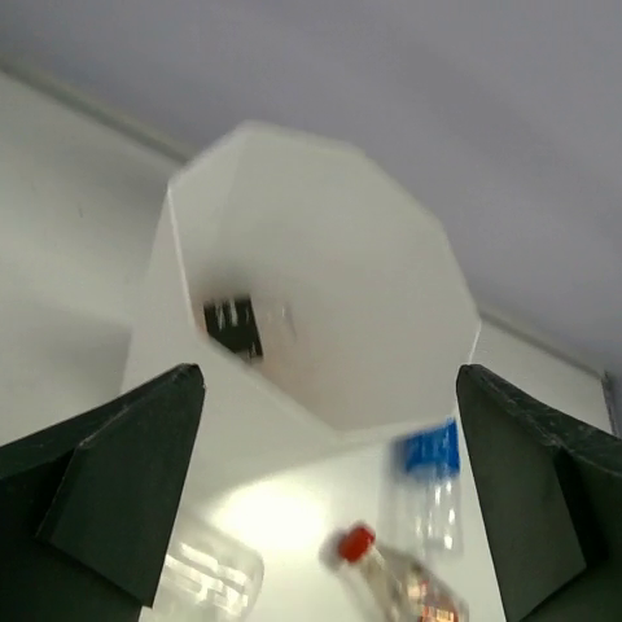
> Give the along-axis distance from the fingertip plane to the red cap at (x=360, y=538). Give it in millimetres. Just the number.
66
> can u tell if the red cap at (x=360, y=538) is left or right of gripper
right
